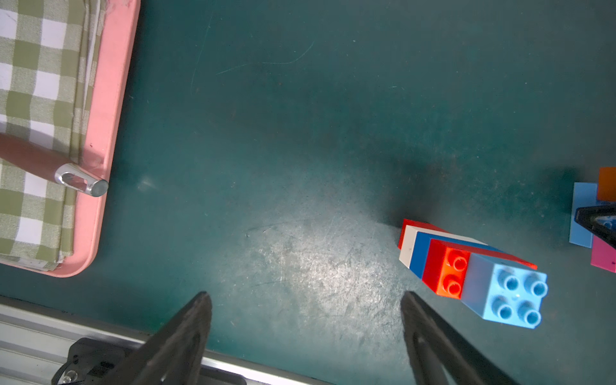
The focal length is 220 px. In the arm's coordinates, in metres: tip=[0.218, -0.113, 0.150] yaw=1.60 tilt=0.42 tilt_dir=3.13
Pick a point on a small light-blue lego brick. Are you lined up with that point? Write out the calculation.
Small light-blue lego brick: at (505, 289)
Where the gripper would land: (303, 230)
Gap right in the picture ~ 0.116 m
Gap up in the picture ~ -0.006 m
Picture right, in the arm's axes = (cos(yaw), sin(yaw)) = (cos(1.60), sin(1.60)) = (-0.029, 1.000)
Picture up, in the arm's axes = (-sin(yaw), cos(yaw)) = (-1.000, -0.029)
Move = gap right * picture right + gap up * picture up = 0.116 * (-0.029, 1.000) + (-0.006) * (-1.000, -0.029) = (0.003, 0.116) m
New position = tip + move = (0.218, -0.113) + (0.003, 0.116) = (0.221, 0.003) m
Distance to move = sqrt(0.003**2 + 0.116**2) = 0.116 m
Lined up (within 0.02 m)? 0.116 >= 0.02, so no
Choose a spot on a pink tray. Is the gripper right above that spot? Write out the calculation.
Pink tray: at (99, 124)
Where the gripper would land: (303, 230)
Gap right in the picture ~ -0.211 m
Gap up in the picture ~ 0.105 m
Picture right, in the arm's axes = (cos(yaw), sin(yaw)) = (cos(1.60), sin(1.60)) = (-0.029, 1.000)
Picture up, in the arm's axes = (-sin(yaw), cos(yaw)) = (-1.000, -0.029)
Move = gap right * picture right + gap up * picture up = -0.211 * (-0.029, 1.000) + 0.105 * (-1.000, -0.029) = (-0.099, -0.214) m
New position = tip + move = (0.218, -0.113) + (-0.099, -0.214) = (0.119, -0.327) m
Distance to move = sqrt((-0.099)**2 + (-0.214)**2) = 0.236 m
Lined up (within 0.02 m)? 0.236 >= 0.02, so no
